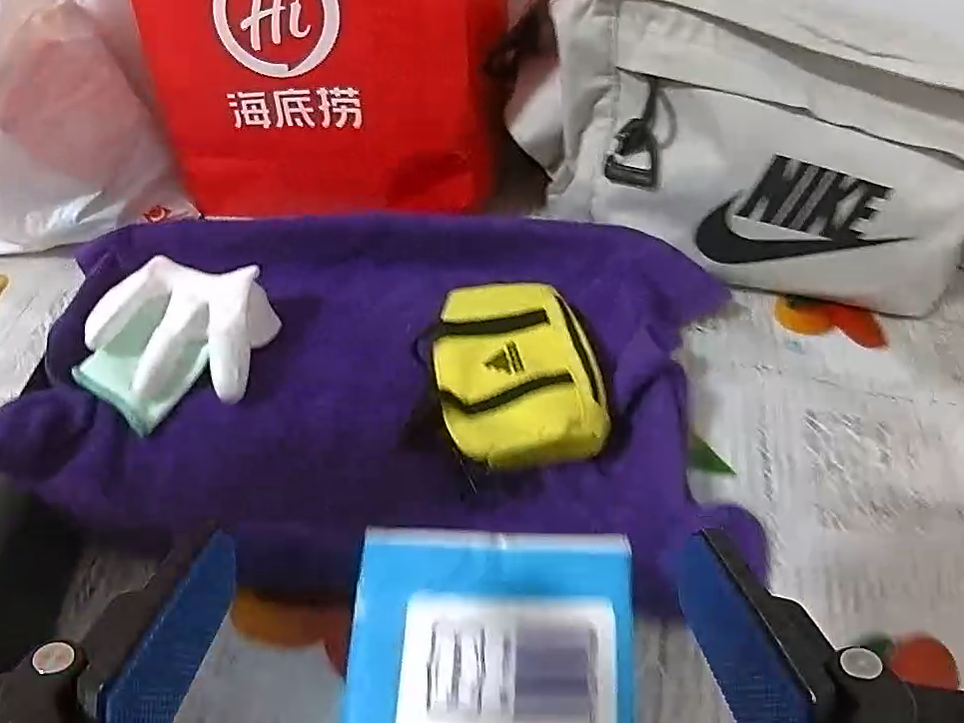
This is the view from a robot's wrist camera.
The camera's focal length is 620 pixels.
**Width of the small yellow fabric pouch greater than 18 centimeters?**
No

**For the purple fuzzy cloth and the small yellow fabric pouch, which is farther from the camera?**
The purple fuzzy cloth

